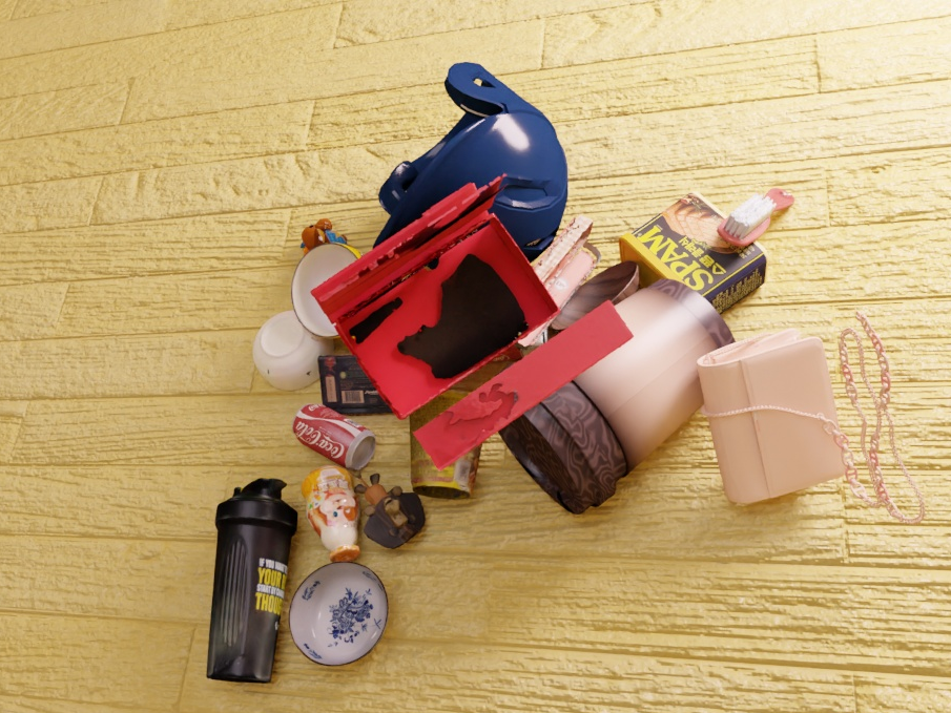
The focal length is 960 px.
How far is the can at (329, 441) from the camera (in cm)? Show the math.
Opposite edges: (295, 414), (372, 457)
Actual size parallel to the image plane ≈ 10.5 cm
Size in pixels = sqrt((372 - 295)^2 + (457 - 414)^2) = 88 px
Depth = focal length * actual size / size in pixels = 960 * 10.5 / 88 = 114.5 cm
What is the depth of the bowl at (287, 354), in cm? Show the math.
Opposite edges: (258, 330), (318, 379)
Actual size parallel to the image plane ≈ 9.9 cm
Size in pixels = sqrt((318 - 258)^2 + (379 - 330)^2) = 77 px
Depth = focal length * actual size / size in pixels = 960 * 9.9 / 77 = 123.4 cm
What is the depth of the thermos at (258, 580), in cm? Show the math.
Opposite edges: (259, 479), (246, 682)
Actual size parallel to the image plane ≈ 23.0 cm
Size in pixels = sqrt((259 - 246)^2 + (682 - 479)^2) = 203 px
Depth = focal length * actual size / size in pixels = 960 * 23.0 / 203 = 108.8 cm
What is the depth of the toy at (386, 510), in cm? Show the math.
Opposite edges: (378, 473), (378, 544)
Actual size parallel to the image plane ≈ 7.9 cm
Size in pixels = 544 - 473 = 71 px
Depth = focal length * actual size / size in pixels = 960 * 7.9 / 71 = 106.8 cm
